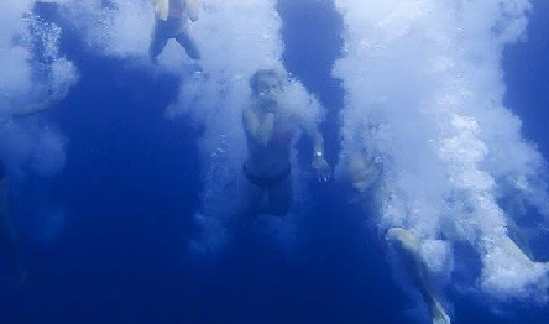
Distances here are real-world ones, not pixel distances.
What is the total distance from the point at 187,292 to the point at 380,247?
25.6 ft

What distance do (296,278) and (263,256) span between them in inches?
66.6

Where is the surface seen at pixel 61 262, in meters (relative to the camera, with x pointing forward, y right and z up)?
(23.75, -9.07, -4.28)

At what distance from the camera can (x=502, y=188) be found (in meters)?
23.9

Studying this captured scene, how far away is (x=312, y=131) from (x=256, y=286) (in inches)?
429

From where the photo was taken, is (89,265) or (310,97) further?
(310,97)

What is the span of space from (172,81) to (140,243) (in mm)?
12670

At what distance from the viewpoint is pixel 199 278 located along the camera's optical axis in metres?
23.7

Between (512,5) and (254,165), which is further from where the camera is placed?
(512,5)

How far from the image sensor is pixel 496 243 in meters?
20.5

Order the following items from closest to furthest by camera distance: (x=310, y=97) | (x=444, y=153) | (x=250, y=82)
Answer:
1. (x=250, y=82)
2. (x=444, y=153)
3. (x=310, y=97)

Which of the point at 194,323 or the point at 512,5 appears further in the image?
the point at 512,5

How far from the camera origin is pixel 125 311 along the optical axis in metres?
20.8

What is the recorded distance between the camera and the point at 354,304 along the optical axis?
68.2ft

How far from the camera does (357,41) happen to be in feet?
92.4

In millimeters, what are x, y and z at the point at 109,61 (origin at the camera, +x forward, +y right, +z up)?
(34526, -10343, 6295)

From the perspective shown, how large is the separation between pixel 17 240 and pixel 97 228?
10.7 metres

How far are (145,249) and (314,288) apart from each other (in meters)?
7.15

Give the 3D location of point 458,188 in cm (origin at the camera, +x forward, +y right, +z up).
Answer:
(2291, 698, -98)

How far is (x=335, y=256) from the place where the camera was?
925 inches

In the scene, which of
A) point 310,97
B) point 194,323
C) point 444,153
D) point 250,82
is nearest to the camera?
point 250,82

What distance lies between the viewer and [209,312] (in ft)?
70.4

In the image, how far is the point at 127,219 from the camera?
2615 centimetres
